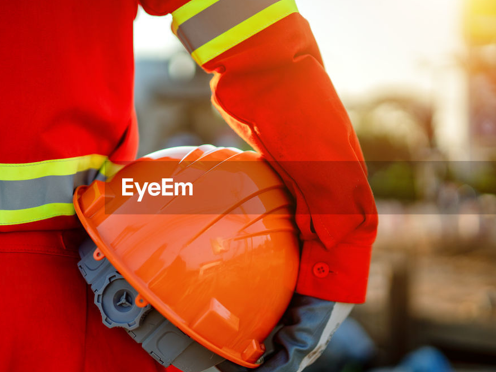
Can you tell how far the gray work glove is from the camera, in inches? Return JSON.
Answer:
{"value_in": 33.4}
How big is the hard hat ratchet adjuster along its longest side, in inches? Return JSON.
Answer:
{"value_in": 7.0}
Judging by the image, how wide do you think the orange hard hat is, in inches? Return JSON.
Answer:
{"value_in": 9.3}
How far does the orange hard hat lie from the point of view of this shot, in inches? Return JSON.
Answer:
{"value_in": 30.8}
